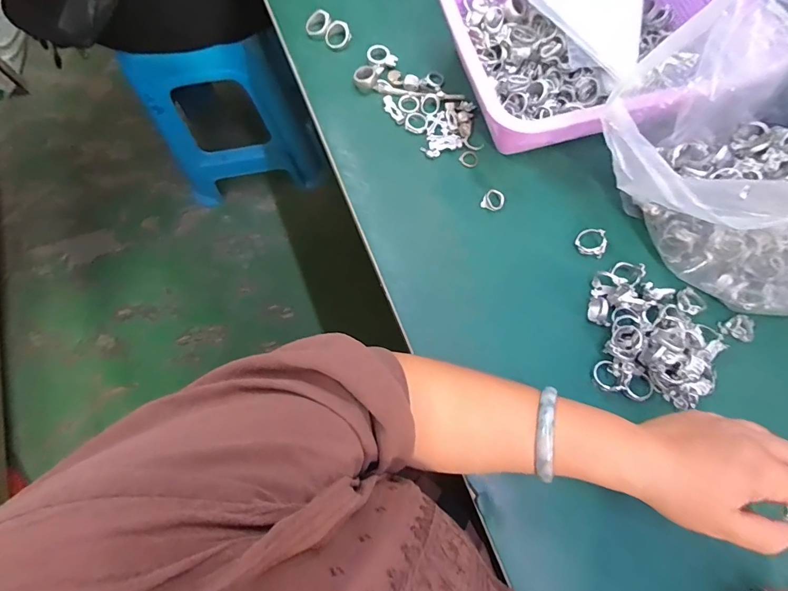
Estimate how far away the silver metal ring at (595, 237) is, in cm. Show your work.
Endpoints: (573, 243), (607, 243)
Physical span ≈ 3.4 cm
Apparent span = 607 - 573 = 34 px
Focal length ≈ 400 px
Depth = focal length * physical span / apparent span = 400 * 3.4 / 34 = 40.0 cm
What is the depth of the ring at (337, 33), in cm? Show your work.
Endpoints: (337, 19), (337, 50)
Physical span ≈ 3.6 cm
Apparent span = 50 - 19 = 31 px
Depth = focal length * physical span / apparent span = 400 * 3.6 / 31 = 46.5 cm
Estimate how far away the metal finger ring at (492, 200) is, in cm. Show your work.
Endpoints: (480, 202), (505, 202)
Physical span ≈ 2.6 cm
Apparent span = 505 - 480 = 25 px
Depth = focal length * physical span / apparent span = 400 * 2.6 / 25 = 41.6 cm
